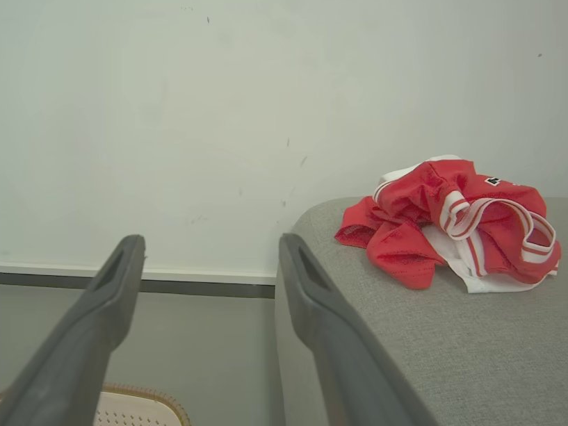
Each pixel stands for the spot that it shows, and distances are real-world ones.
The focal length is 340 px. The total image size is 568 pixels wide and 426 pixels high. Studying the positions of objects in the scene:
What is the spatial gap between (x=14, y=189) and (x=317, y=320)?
0.845m

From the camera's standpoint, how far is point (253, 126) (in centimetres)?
65.7

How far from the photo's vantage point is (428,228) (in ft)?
1.229

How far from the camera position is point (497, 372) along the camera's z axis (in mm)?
263

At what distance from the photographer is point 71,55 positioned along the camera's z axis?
1.881 ft

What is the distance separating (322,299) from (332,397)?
2.3 centimetres

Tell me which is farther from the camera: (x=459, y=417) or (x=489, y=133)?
(x=489, y=133)

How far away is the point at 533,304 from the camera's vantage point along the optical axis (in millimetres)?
327

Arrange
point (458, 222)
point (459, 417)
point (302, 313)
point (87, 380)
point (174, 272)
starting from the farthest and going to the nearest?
1. point (174, 272)
2. point (458, 222)
3. point (459, 417)
4. point (302, 313)
5. point (87, 380)

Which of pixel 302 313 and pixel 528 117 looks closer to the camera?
pixel 302 313

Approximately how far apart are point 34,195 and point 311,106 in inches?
24.45

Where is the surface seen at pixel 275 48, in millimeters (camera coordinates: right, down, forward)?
(-18, -286, 607)

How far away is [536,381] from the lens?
0.831ft

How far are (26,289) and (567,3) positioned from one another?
1262 millimetres

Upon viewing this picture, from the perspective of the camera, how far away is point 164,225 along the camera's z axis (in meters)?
0.726

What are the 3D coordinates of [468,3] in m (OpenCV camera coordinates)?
(0.293, -0.337, 0.604)

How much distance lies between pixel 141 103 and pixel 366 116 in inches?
16.65

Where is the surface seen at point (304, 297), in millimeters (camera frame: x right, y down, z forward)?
(5, 21, 86)

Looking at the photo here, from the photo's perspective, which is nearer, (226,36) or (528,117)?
(226,36)

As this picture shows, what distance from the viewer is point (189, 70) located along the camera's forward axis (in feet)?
1.990

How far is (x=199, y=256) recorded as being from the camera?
0.767 m

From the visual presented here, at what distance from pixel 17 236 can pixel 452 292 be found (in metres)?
0.876

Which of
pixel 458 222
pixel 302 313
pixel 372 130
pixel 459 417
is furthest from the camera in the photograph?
pixel 372 130
